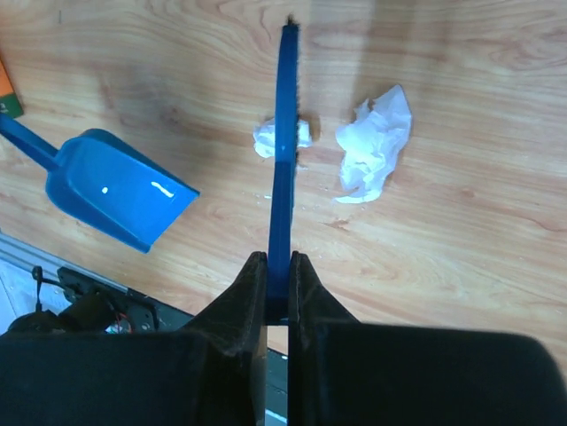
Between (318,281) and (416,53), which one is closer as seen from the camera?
(318,281)

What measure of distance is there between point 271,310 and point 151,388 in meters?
0.077

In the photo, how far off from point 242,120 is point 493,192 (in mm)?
214

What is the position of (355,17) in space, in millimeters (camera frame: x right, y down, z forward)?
(51, -139, 268)

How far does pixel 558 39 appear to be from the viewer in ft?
0.744

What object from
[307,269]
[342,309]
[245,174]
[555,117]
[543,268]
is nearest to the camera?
[342,309]

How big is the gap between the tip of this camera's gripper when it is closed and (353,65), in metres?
0.195

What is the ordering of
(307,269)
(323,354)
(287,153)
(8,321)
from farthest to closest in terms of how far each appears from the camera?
(8,321), (287,153), (307,269), (323,354)

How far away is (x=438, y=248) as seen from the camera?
321 millimetres

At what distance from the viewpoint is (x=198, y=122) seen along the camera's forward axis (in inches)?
14.48

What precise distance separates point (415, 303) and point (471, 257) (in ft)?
0.234

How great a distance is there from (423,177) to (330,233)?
101mm

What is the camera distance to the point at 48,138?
48.0cm

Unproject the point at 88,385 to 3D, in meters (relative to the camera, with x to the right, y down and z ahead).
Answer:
(-0.016, 0.014, 0.031)

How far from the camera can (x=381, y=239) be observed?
34.0 centimetres

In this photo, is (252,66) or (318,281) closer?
(318,281)

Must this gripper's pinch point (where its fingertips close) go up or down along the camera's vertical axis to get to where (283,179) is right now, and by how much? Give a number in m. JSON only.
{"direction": "up", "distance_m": 0.029}

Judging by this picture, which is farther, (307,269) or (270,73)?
(270,73)

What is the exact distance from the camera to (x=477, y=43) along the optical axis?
0.245m

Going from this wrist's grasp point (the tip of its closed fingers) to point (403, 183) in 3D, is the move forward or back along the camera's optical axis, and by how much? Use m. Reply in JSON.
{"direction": "forward", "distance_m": 0.159}

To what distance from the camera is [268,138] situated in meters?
0.337

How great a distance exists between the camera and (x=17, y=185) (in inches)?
22.24

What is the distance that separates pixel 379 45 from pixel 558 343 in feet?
0.918

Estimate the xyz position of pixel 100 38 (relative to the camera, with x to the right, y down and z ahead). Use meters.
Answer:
(-0.183, -0.174, 0.372)

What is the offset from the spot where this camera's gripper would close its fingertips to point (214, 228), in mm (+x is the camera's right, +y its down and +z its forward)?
(-68, 0, 274)

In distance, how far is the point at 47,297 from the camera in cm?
68.4

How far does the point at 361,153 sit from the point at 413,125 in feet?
0.142
